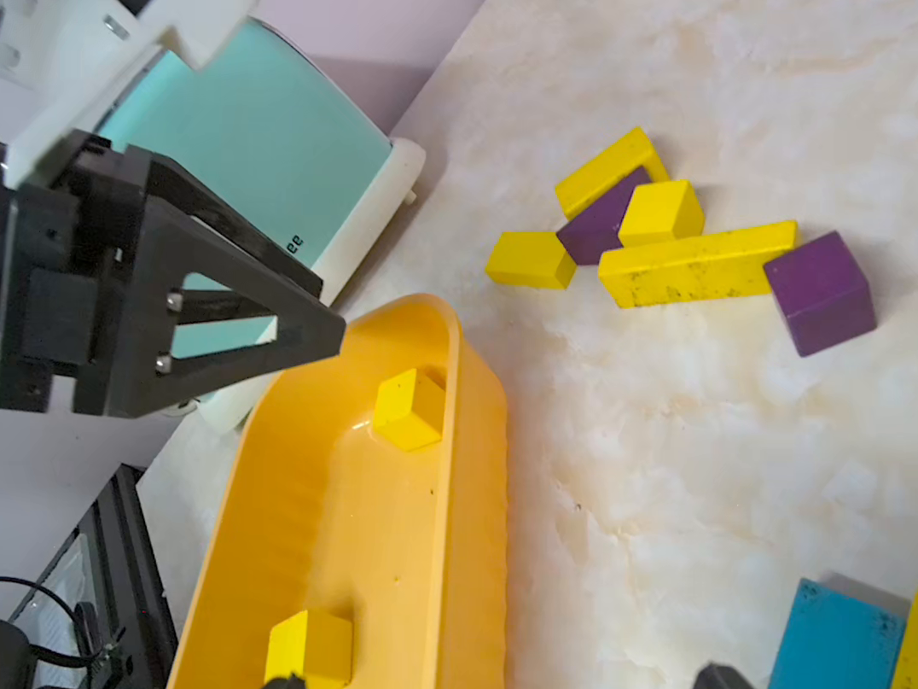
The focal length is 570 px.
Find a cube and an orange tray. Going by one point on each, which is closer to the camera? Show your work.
Cube: at (820, 287), depth ≈ 21.8 cm
Orange tray: at (359, 529), depth ≈ 33.8 cm
Compare the depths: 21.8 < 33.8
Closer: cube
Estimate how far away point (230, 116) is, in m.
0.401
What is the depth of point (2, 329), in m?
0.160
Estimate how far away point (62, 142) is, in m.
0.169
